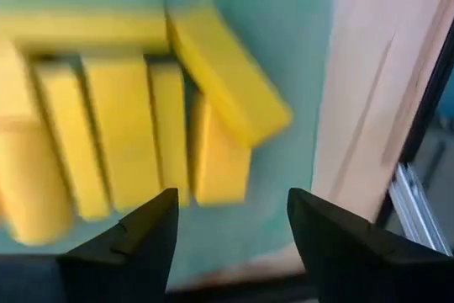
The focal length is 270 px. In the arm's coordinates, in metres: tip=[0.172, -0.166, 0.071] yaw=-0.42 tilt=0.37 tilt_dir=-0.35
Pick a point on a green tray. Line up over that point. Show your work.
Green tray: at (296, 59)
Where the gripper would land: (188, 158)
Offset right in the picture ≈ 0.078 m
Offset up in the picture ≈ 0.055 m
Picture right, in the arm's axes = (cos(yaw), sin(yaw)) = (cos(-0.42), sin(-0.42)) = (0.913, -0.408)
Picture up, in the arm's axes = (-sin(yaw), cos(yaw)) = (0.408, 0.913)
Move = offset right · picture right + offset up · picture up = 0.078 · (0.913, -0.408) + 0.055 · (0.408, 0.913) = (0.094, 0.018) m
Goal = tip + move = (0.172, -0.166) + (0.094, 0.018) = (0.266, -0.148) m
Distance to move = √(0.094² + 0.018²) = 0.096 m
Lined up before the move (within 0.02 m)? 0.096 ≥ 0.02, so no
